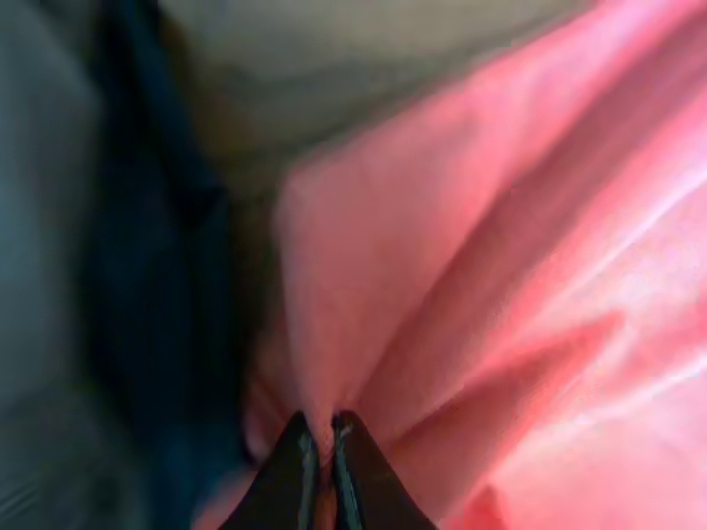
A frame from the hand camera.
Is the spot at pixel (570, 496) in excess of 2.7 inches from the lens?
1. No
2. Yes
2
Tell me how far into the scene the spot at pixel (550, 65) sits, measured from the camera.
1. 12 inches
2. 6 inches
2
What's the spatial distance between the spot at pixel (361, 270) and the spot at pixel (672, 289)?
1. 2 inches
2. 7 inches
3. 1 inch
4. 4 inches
4
